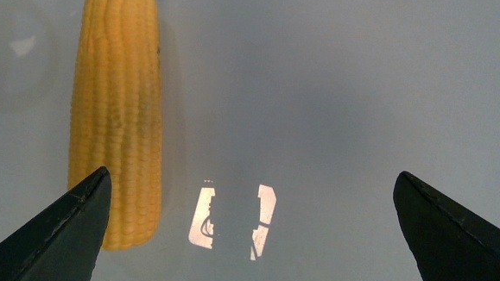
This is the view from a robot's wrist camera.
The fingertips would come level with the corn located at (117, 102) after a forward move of 8 cm.
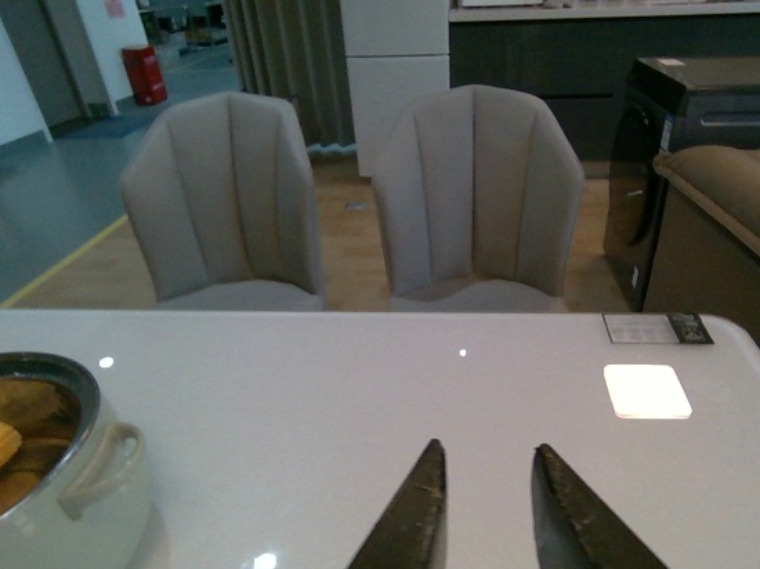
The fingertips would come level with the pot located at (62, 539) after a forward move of 17 cm.
